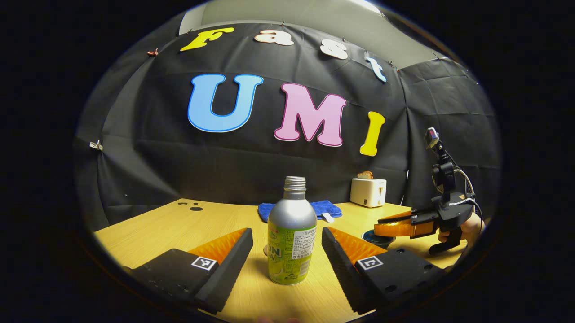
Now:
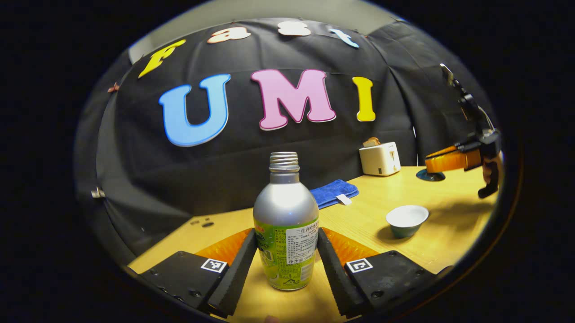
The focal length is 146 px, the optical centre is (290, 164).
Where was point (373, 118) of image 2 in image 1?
[373, 154]
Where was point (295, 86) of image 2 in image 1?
[316, 107]
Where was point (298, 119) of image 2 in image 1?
[309, 138]
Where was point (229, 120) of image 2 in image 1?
[249, 120]
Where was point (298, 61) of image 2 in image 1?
[326, 83]
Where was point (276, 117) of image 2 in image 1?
[290, 130]
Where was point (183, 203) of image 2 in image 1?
[176, 181]
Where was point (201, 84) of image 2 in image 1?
[235, 79]
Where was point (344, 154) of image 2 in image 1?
[338, 179]
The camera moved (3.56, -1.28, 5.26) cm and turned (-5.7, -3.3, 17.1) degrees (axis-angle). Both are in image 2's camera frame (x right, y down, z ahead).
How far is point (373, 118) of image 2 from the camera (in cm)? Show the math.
Same point in image 1: (373, 154)
Lens distortion: too large to triangulate
Estimated depth ≈ 72.8 cm
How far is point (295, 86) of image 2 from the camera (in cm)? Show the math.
Same point in image 1: (316, 107)
Lens distortion: too large to triangulate
Estimated depth ≈ 56.7 cm
